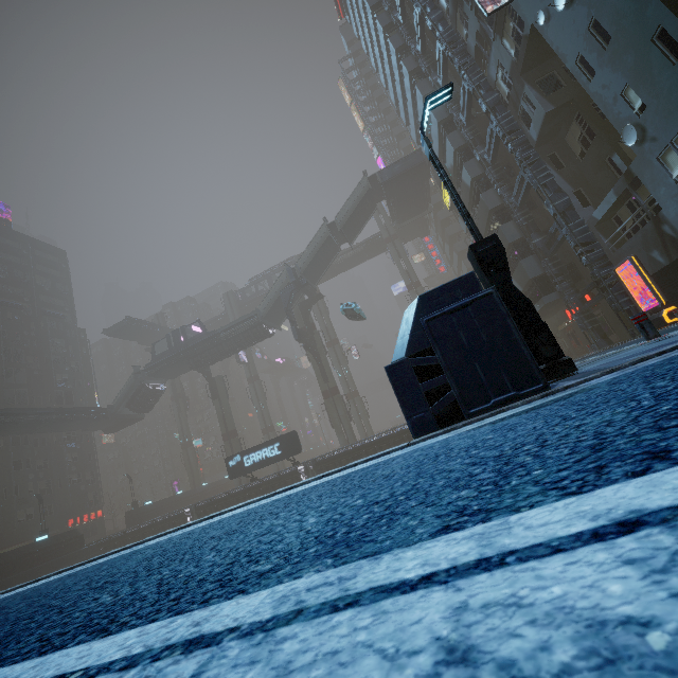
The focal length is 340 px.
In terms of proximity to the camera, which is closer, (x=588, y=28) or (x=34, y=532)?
(x=588, y=28)

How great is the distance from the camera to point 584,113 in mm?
18516

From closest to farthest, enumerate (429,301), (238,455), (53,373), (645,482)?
(645,482), (429,301), (238,455), (53,373)

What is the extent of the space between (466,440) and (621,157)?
22.5 meters

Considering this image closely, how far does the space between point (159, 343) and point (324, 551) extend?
70.8 m

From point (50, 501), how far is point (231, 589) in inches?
2400

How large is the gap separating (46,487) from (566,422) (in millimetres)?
61751

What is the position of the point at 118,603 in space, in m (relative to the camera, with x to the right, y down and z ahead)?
(-1.03, 1.23, 1.58)

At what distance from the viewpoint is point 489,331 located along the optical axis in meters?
4.95

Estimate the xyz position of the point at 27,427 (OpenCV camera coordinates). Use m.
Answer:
(-35.00, 9.92, 38.03)

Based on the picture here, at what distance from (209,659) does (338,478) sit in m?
2.94

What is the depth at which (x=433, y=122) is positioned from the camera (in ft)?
93.6

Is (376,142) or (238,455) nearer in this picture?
(238,455)

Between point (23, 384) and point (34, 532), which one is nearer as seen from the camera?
point (34, 532)

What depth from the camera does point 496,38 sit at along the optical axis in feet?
67.2

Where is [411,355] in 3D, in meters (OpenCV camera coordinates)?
(1.13, 0.26, 5.29)

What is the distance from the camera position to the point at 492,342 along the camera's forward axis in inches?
193

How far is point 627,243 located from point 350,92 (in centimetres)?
7414

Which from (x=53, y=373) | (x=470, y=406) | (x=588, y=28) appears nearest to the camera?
(x=470, y=406)

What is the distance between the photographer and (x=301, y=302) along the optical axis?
45.2 m

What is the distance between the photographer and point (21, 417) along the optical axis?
36.1 m

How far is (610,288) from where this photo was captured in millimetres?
16906

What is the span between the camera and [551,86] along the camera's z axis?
1938cm
